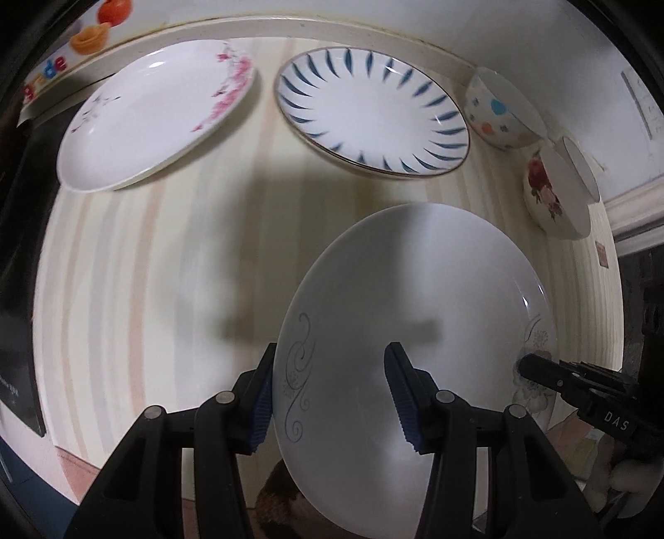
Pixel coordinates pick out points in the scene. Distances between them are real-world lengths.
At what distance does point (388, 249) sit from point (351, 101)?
0.489ft

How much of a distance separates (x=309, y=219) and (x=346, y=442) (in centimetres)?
12.1

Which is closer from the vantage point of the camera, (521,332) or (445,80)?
(521,332)

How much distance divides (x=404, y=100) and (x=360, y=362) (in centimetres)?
22.6

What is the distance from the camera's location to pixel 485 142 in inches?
7.96

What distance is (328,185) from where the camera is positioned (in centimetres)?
15.3

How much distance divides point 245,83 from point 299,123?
0.060 metres

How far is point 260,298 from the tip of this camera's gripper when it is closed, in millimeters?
46

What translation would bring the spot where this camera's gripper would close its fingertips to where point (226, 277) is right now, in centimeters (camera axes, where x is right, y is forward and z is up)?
(-5.8, 0.1, 3.7)

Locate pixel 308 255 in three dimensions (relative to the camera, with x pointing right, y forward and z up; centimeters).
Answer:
(-1.3, 14.3, 1.4)

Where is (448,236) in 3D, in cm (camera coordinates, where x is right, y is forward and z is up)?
(5.8, 11.7, 2.2)

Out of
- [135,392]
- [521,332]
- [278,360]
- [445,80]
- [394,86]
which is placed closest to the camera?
[278,360]

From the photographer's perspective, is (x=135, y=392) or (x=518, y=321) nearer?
(x=135, y=392)

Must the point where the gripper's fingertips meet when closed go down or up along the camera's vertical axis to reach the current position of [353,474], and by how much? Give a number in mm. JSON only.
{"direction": "down", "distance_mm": 54}

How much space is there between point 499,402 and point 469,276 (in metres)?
0.086

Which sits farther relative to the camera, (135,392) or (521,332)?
(521,332)

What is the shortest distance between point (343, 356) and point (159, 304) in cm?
10.6

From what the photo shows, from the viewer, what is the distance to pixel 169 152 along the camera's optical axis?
12.8 centimetres

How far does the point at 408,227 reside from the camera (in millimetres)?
109

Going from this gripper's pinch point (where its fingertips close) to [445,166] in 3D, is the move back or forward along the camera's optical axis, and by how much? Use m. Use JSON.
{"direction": "forward", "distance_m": 0.042}

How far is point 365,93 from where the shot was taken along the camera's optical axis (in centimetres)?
17.8

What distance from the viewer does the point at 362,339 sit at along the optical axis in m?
0.112

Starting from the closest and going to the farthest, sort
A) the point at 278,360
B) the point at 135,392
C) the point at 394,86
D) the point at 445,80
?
the point at 278,360, the point at 135,392, the point at 394,86, the point at 445,80

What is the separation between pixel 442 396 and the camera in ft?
0.230

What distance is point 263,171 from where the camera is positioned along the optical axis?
5.75 inches

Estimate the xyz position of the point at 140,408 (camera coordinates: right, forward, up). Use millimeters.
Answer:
(-115, 106, -77)

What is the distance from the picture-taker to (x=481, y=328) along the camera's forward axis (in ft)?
0.436
